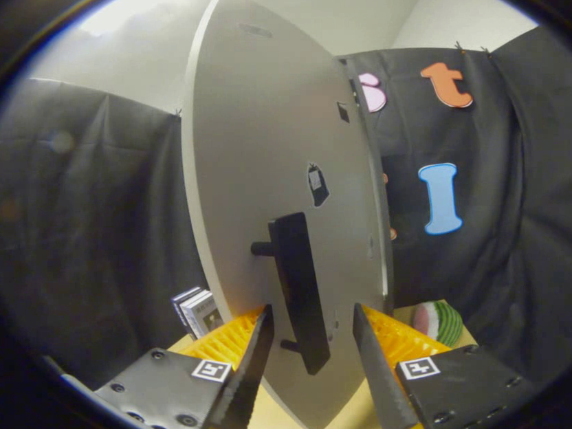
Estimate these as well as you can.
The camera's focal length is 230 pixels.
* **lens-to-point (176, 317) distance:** 0.81 m.
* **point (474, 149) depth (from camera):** 0.55 m.
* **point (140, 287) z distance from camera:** 0.74 m.
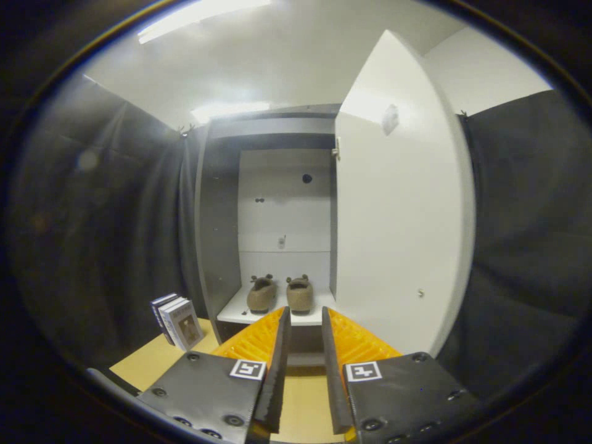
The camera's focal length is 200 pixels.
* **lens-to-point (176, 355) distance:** 0.51 m.
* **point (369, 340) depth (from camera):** 0.09 m.
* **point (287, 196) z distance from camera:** 0.74 m.
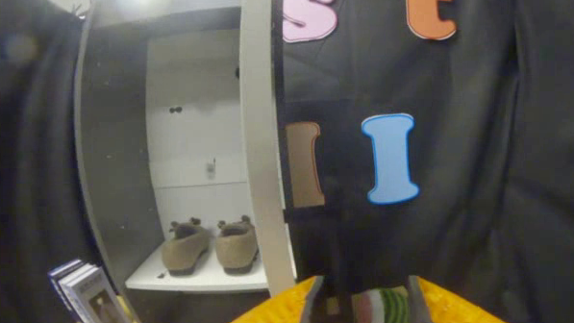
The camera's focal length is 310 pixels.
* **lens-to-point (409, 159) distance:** 0.83 m.
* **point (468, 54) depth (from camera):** 0.72 m.
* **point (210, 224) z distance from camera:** 0.79 m.
